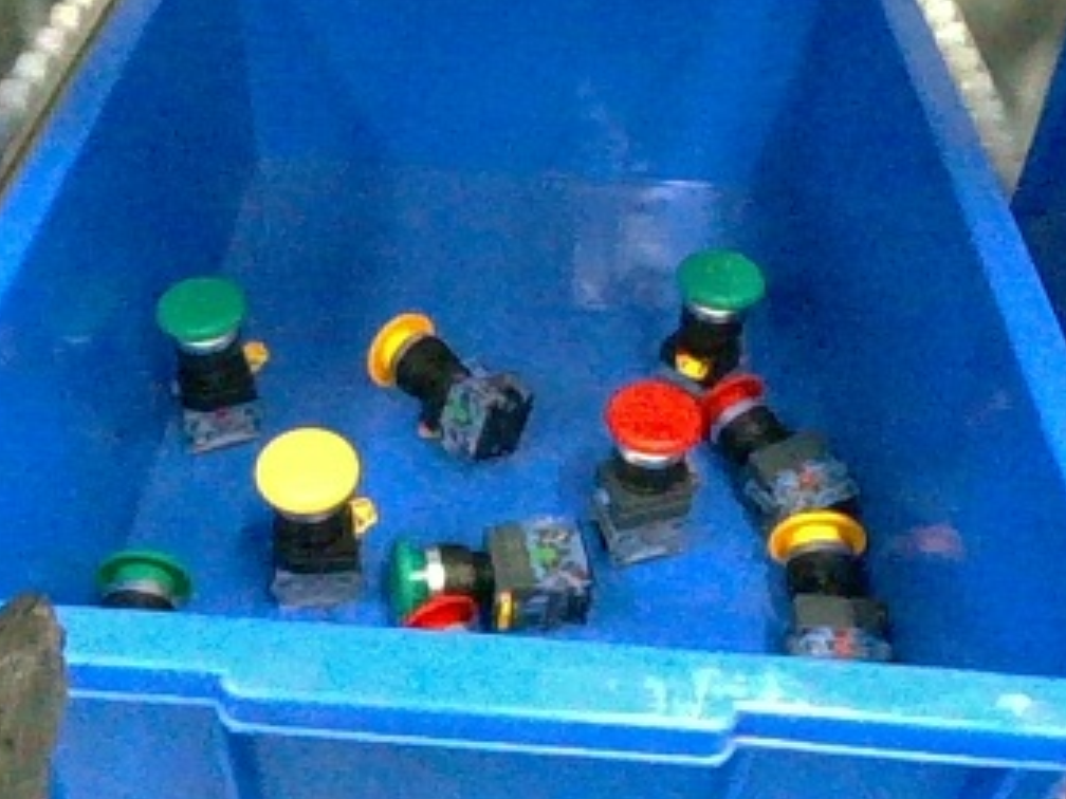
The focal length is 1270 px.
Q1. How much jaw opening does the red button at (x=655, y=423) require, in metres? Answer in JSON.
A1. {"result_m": 0.039}

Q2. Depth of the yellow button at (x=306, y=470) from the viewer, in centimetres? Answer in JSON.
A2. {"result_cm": 48.8}

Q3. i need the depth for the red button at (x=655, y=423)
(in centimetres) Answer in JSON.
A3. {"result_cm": 51.6}

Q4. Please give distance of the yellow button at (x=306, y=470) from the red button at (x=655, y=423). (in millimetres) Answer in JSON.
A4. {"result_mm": 142}

